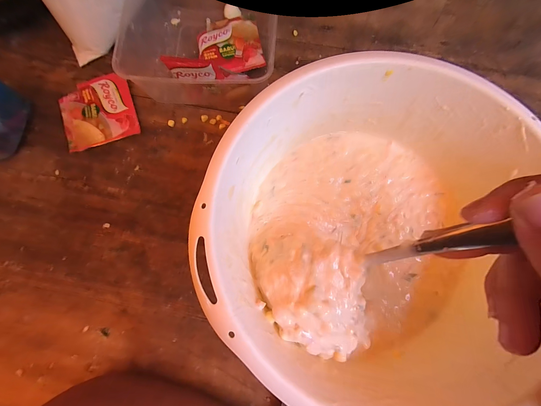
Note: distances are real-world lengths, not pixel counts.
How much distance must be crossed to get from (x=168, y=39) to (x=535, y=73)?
43.7cm

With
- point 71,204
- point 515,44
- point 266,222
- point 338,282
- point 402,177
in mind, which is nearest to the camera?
point 338,282

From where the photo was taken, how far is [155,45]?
0.29 m

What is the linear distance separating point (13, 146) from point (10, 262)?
0.413 ft

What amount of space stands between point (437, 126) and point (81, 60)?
393 millimetres

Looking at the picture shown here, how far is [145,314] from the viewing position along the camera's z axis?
232mm

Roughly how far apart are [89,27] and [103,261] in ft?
0.84

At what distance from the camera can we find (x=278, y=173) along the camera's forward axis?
0.730 feet

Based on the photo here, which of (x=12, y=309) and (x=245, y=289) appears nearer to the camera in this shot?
(x=245, y=289)

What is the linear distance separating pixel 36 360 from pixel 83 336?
0.147ft

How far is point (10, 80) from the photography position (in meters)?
0.28

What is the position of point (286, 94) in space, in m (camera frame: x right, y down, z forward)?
(0.012, -0.079, 0.172)

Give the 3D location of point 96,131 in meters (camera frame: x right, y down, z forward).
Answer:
(-0.196, -0.080, 0.267)

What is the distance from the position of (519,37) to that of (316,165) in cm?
30.8

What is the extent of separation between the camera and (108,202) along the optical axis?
25.5cm

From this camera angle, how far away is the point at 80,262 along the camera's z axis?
9.59 inches

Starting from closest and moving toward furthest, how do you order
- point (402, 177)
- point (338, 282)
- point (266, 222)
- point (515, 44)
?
point (338, 282) < point (266, 222) < point (402, 177) < point (515, 44)

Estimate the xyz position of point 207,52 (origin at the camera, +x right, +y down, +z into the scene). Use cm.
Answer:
(-7.4, -17.7, 27.8)

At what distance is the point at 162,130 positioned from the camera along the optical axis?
0.27m

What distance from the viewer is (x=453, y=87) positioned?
6.92 inches

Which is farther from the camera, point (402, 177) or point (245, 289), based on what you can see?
point (402, 177)

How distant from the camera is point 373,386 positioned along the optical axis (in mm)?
149

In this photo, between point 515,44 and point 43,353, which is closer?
point 43,353
